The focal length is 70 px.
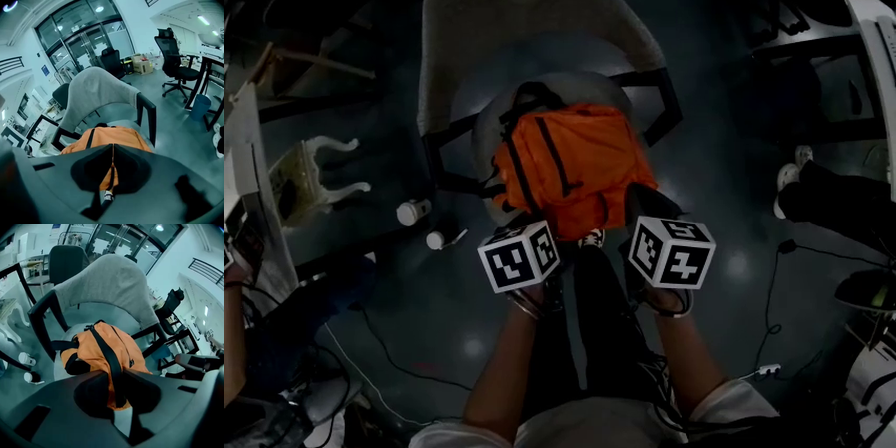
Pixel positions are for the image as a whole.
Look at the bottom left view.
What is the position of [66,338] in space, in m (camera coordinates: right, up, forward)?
(-0.205, -0.013, 0.269)

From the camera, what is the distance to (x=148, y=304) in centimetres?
32.1

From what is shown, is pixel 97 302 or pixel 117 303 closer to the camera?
pixel 117 303

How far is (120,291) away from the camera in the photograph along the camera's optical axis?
0.33 m

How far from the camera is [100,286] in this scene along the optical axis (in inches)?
11.23

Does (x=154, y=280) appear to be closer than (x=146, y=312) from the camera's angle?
No

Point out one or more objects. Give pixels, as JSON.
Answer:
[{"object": "orange fabric bag", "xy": [84, 351]}]

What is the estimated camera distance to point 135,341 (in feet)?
3.58

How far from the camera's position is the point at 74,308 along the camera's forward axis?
37.54 inches

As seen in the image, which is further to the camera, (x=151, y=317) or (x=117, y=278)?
(x=151, y=317)

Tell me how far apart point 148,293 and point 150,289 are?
2859mm

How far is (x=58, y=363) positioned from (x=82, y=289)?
321 mm

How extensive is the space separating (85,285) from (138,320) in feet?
1.15

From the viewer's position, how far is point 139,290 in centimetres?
30.4

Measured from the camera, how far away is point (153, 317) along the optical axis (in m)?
0.32

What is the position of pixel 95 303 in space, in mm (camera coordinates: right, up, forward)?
(-319, 646, 1219)

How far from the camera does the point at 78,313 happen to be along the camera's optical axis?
930 millimetres

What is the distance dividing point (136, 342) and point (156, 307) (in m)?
3.00
